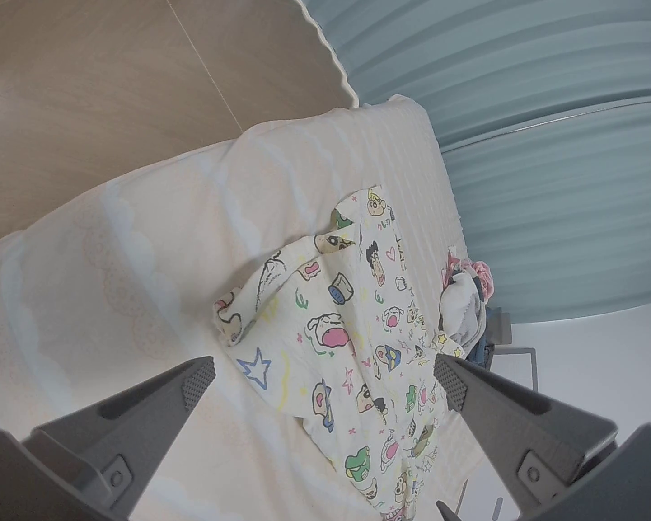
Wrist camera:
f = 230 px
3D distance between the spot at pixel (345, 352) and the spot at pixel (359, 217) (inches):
6.5
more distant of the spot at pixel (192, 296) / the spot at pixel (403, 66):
spot at pixel (403, 66)
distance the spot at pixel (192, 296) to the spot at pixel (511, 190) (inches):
68.5
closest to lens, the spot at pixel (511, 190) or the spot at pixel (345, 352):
spot at pixel (345, 352)
